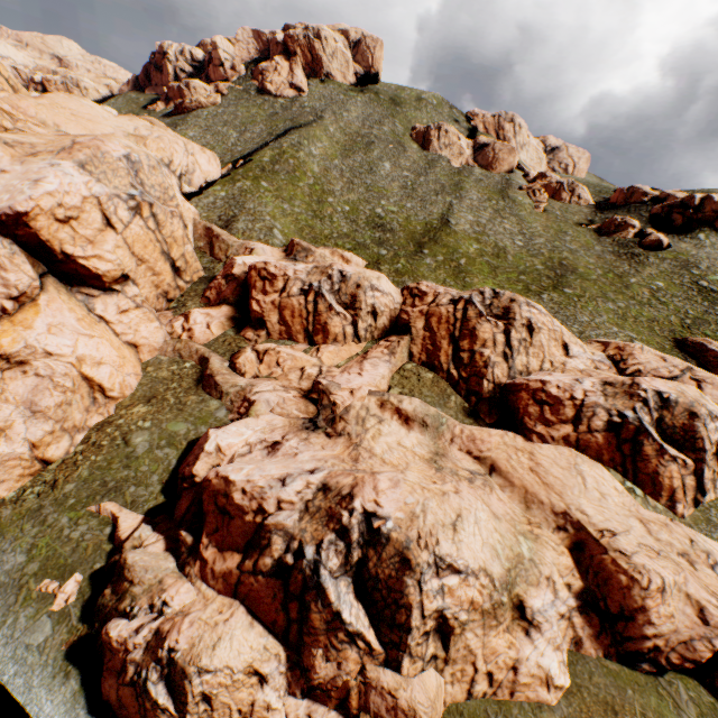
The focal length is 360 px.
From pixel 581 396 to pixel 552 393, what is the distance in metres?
2.32

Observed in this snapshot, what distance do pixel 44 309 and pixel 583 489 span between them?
43.6m

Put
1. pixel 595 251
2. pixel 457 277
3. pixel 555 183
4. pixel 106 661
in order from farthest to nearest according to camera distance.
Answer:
pixel 555 183 → pixel 595 251 → pixel 457 277 → pixel 106 661

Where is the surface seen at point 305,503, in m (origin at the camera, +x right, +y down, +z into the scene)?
(-2.92, 7.91, 19.69)

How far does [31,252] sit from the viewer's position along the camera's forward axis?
98.0ft

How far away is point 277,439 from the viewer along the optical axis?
2684 cm

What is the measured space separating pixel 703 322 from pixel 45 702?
68.4m

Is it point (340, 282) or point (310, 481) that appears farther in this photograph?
point (340, 282)

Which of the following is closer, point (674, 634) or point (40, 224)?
point (674, 634)

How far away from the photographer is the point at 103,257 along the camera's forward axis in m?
32.4

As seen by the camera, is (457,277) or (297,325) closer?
(297,325)

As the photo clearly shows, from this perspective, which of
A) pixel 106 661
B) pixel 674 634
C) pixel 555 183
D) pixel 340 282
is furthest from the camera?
pixel 555 183

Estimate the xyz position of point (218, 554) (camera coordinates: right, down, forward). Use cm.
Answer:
(-773, 1074, 1970)

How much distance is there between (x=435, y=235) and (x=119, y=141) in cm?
4330

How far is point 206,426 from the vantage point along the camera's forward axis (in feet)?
96.2

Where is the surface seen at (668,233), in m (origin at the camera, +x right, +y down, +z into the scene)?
(52.95, -21.43, 61.50)

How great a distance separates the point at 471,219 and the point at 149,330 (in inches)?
2152

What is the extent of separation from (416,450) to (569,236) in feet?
188

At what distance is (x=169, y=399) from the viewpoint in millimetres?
31438

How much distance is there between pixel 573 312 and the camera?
1812 inches

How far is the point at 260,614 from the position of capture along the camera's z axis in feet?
58.2

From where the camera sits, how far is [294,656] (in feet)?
55.4

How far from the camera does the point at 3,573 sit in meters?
20.6
